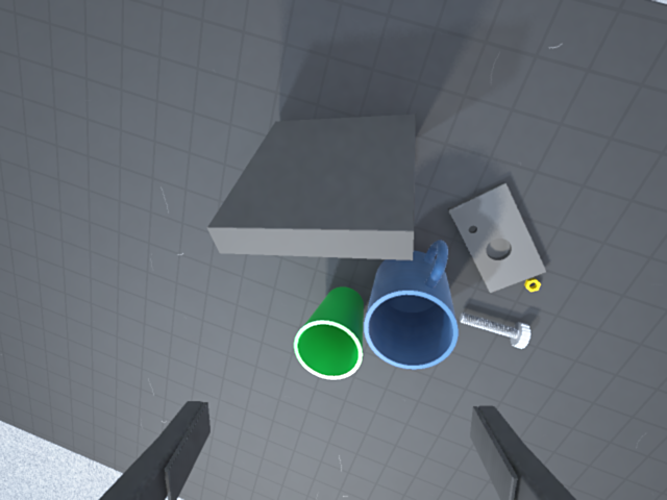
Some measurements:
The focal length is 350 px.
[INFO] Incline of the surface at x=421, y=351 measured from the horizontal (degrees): 90
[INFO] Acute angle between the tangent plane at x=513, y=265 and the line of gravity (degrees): 90
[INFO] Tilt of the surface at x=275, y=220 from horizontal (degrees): 66
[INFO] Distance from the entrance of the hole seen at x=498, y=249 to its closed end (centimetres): 1
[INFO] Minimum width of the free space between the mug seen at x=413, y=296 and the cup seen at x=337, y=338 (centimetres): 1
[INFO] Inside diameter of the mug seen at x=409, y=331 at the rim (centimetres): 8
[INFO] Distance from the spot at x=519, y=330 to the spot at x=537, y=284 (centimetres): 6
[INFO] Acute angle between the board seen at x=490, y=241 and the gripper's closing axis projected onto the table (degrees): 59
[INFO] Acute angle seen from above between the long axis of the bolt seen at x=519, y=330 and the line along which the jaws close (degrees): 13
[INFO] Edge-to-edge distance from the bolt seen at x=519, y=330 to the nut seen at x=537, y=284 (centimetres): 4
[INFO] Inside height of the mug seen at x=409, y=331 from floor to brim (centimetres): 10
